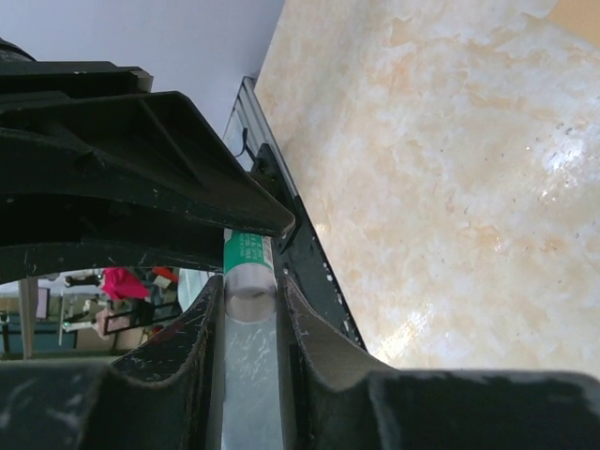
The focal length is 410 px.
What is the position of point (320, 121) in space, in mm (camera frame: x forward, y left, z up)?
(547, -26, 138)

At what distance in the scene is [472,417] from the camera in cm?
3.2

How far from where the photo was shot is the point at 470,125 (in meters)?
0.337

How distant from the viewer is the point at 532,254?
285 millimetres

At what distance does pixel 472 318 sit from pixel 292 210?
313mm

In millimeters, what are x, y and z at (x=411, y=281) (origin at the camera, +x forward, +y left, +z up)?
(380, -101, -52)

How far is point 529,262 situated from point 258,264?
0.221 m

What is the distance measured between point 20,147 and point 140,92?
6.9 centimetres

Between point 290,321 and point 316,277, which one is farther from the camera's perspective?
point 316,277

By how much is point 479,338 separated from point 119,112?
0.292 meters

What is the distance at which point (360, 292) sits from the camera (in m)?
0.444

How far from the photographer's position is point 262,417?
614 millimetres

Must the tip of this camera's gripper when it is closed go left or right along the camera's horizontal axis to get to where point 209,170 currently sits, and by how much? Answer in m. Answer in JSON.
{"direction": "left", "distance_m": 0.021}

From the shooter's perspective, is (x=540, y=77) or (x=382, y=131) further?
(x=382, y=131)

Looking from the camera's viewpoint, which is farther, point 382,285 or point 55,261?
point 382,285

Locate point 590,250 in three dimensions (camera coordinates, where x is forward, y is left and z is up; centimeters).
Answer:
(25.6, -17.3, -1.5)

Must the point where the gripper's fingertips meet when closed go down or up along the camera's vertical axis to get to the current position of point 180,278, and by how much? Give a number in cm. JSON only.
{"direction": "down", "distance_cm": 12.9}

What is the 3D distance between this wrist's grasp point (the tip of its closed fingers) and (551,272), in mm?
218

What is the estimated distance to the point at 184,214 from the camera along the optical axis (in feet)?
0.487

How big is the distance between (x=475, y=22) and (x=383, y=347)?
298 mm

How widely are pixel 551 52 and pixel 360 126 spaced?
0.677ft

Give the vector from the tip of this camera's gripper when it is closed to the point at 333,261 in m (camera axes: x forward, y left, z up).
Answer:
(0.347, -0.056, -0.022)

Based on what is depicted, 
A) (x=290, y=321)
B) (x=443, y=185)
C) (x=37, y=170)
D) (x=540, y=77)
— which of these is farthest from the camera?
(x=443, y=185)

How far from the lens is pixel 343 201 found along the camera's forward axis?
48.3 centimetres

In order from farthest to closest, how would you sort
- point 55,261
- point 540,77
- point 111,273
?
point 111,273
point 540,77
point 55,261

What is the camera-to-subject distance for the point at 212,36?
73.2 centimetres

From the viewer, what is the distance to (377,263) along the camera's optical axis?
0.423 m
